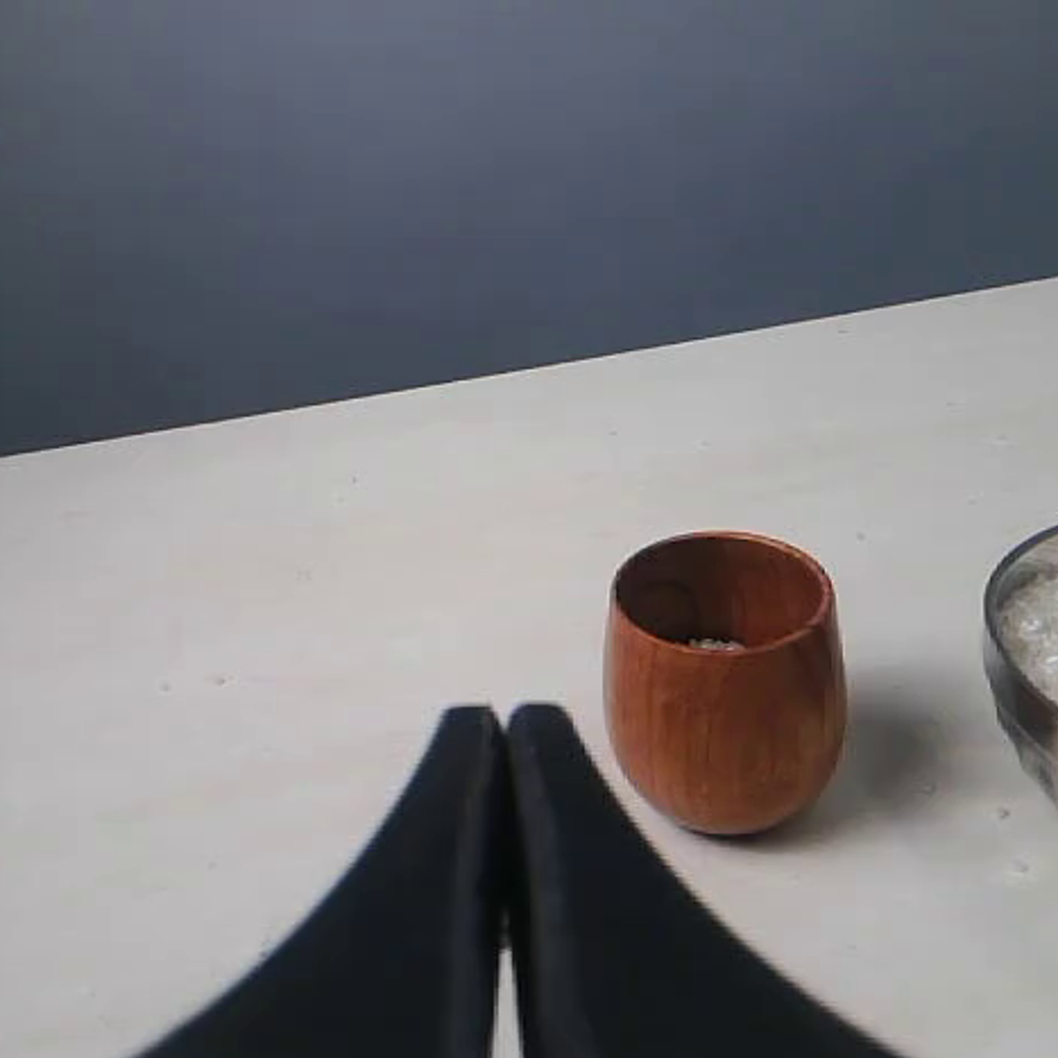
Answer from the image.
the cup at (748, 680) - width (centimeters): 7.0
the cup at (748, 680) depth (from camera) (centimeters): 31.6
